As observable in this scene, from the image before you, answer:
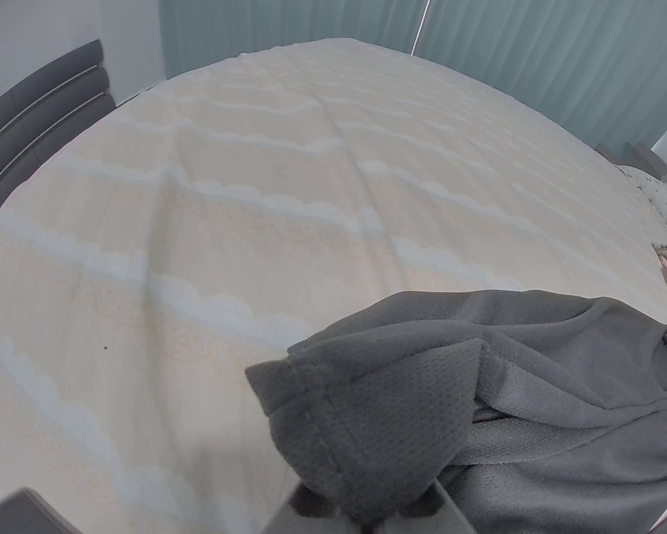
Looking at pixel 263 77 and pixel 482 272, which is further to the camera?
pixel 263 77

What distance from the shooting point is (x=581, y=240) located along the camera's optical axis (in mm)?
192

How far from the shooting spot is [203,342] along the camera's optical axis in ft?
0.32

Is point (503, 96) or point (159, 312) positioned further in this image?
point (503, 96)

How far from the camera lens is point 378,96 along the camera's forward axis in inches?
12.40

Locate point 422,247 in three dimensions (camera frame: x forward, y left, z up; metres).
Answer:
(0.144, -0.053, 0.012)

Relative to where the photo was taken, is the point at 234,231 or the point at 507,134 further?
the point at 507,134

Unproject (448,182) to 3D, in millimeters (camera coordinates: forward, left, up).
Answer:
(195, -97, 75)

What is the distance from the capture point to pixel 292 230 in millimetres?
138

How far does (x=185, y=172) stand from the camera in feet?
0.53

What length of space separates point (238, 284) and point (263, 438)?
6.8cm

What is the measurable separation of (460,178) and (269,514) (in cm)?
26.1

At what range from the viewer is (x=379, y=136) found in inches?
8.91

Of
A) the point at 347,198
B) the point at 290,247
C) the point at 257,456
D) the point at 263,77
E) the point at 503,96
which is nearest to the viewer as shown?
the point at 257,456

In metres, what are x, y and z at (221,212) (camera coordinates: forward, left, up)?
(0.142, 0.067, 0.033)

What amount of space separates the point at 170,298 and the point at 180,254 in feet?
0.09

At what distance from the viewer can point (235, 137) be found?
0.20 metres

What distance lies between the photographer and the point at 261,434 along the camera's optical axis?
7.7 centimetres

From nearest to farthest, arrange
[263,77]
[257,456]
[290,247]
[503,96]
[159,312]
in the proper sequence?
1. [257,456]
2. [159,312]
3. [290,247]
4. [263,77]
5. [503,96]

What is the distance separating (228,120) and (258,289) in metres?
0.20

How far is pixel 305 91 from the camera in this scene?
28.3cm

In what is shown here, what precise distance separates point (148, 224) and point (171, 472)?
0.13 meters

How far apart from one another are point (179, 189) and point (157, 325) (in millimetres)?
96
